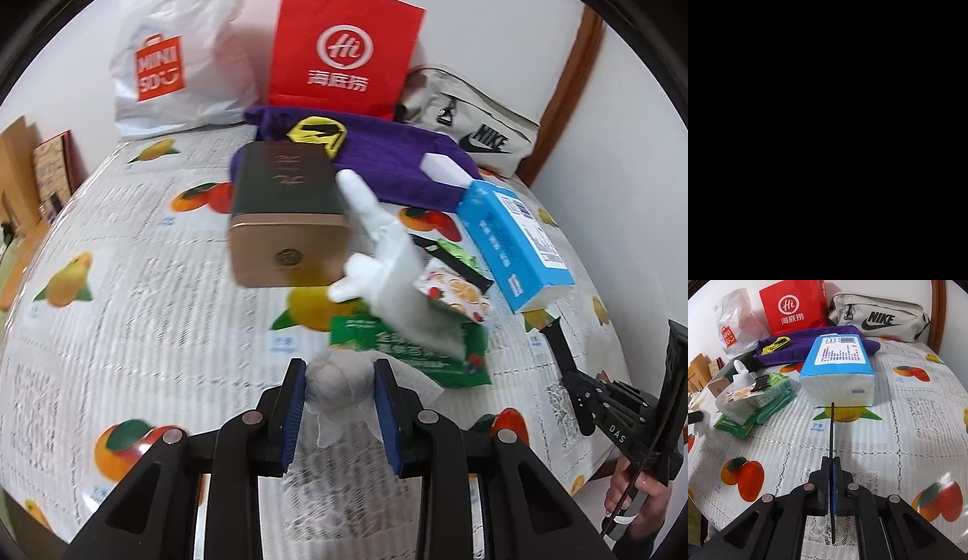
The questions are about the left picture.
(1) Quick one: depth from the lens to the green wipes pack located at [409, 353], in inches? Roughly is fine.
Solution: 7 in from the camera.
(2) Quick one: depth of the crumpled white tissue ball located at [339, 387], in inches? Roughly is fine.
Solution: 4 in from the camera.
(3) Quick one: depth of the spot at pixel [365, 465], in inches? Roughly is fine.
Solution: 5 in from the camera.
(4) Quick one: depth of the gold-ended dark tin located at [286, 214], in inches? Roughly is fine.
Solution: 6 in from the camera.
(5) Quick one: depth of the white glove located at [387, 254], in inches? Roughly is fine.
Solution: 7 in from the camera.
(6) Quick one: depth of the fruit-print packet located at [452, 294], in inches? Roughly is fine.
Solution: 7 in from the camera.
